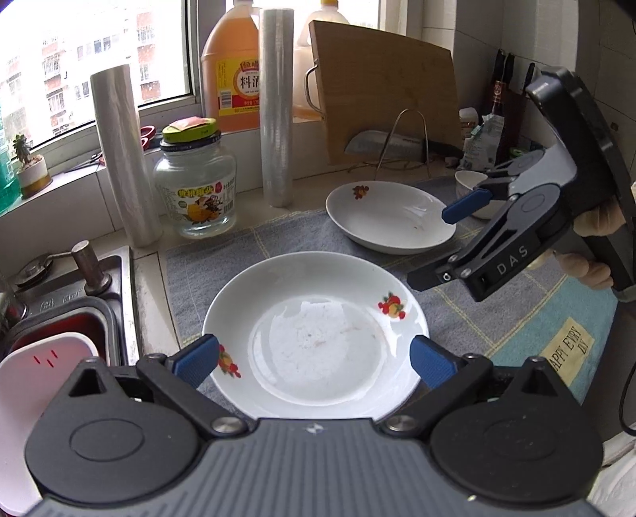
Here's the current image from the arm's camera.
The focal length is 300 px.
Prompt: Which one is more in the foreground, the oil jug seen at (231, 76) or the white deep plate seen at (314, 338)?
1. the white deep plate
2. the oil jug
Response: 1.

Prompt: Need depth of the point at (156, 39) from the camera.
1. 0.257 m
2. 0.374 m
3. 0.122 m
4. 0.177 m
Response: 2.

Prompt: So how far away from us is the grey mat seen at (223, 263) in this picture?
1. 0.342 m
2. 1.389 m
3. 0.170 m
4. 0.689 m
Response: 1.

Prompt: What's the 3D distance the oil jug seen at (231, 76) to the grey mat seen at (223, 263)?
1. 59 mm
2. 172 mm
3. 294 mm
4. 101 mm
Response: 3.

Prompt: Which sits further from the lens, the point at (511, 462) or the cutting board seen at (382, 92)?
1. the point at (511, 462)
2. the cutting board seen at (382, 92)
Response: 2.

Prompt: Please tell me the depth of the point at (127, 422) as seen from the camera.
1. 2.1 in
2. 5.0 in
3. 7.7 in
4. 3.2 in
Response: 1.

